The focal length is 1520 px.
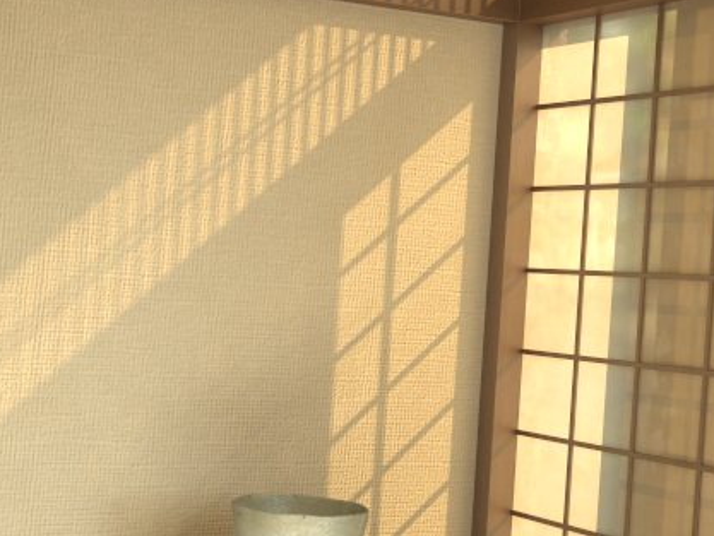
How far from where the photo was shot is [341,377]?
4.51 meters

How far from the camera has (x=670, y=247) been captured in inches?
168

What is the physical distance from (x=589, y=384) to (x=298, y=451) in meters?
0.86

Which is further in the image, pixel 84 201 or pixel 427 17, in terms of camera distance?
pixel 427 17

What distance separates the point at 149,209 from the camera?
416 centimetres

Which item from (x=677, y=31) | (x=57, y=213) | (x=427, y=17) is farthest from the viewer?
(x=427, y=17)

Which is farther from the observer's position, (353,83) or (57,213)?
(353,83)

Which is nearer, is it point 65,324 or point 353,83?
point 65,324

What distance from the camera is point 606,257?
4.47 m

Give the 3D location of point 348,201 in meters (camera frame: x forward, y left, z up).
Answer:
(4.51, 0.03, 0.20)

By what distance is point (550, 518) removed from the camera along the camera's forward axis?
4616 millimetres

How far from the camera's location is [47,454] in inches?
158

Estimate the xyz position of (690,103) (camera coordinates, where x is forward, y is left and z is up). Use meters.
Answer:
(4.23, -0.89, 0.44)

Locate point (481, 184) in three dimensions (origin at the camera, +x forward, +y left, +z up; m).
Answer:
(4.76, -0.38, 0.26)

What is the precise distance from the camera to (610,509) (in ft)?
14.4

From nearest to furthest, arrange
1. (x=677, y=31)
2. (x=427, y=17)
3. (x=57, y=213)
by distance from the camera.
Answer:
1. (x=57, y=213)
2. (x=677, y=31)
3. (x=427, y=17)

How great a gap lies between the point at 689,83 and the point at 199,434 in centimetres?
164

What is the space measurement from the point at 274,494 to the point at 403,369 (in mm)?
562

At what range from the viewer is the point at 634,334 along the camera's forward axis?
14.3 ft

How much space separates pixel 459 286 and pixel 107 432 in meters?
1.24

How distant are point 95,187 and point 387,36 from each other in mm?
1043

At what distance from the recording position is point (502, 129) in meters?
4.76

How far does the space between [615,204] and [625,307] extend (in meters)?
0.30
